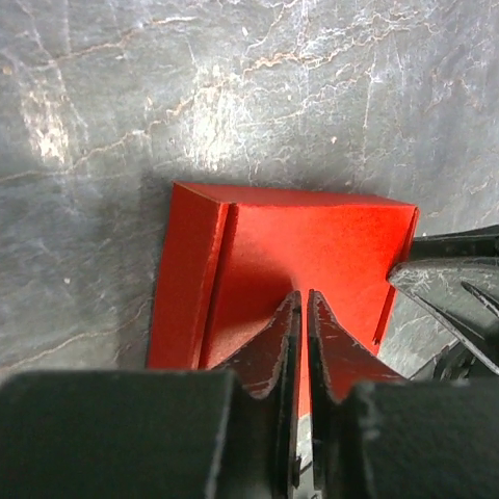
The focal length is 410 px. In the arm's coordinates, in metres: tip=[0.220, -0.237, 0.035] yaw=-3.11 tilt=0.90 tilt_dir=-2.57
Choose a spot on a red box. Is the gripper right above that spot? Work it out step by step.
Red box: pixel (243, 246)
Spot straight below the gripper: (301, 303)
Gap right in the picture ≈ -0.023 m
Gap up in the picture ≈ 0.031 m
Picture right, in the arm's axes = (cos(yaw), sin(yaw)) = (cos(-3.11), sin(-3.11)) = (-1.000, -0.032)
Picture up, in the arm's axes = (-sin(yaw), cos(yaw)) = (0.032, -1.000)
Move = gap right · picture right + gap up · picture up = -0.023 · (-1.000, -0.032) + 0.031 · (0.032, -1.000) = (0.024, -0.030) m
Target = tip + move = (0.220, -0.237) + (0.024, -0.030) = (0.244, -0.267) m
Length of the move = √(0.024² + (-0.030)²) = 0.038 m
Lined up (within 0.02 m)? 0.038 ≥ 0.02, so no
